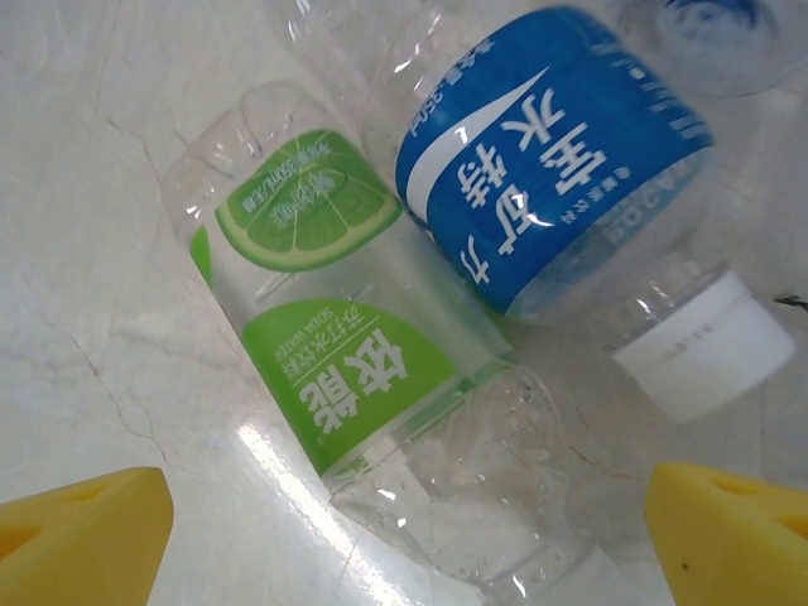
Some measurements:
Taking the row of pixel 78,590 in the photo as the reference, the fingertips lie above it.
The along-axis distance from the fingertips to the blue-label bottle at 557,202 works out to 1 inch.
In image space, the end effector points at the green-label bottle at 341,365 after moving up.
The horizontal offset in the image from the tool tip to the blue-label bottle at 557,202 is 1 inch right.
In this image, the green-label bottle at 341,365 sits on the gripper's left.
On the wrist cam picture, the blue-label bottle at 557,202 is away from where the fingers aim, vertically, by 2 inches up.
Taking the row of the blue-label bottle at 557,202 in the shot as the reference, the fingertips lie below it.
